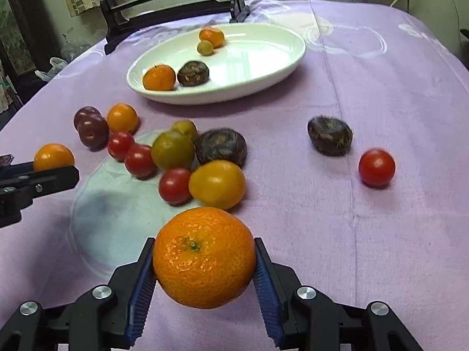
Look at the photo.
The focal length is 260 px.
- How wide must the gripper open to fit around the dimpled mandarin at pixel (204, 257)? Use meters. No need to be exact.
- Roughly 0.04 m.
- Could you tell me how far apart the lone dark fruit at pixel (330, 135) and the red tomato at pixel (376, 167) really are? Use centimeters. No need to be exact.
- Roughly 5 cm.
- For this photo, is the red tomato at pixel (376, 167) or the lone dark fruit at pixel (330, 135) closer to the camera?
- The red tomato.
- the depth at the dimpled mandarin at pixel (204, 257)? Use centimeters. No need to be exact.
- Roughly 9 cm.
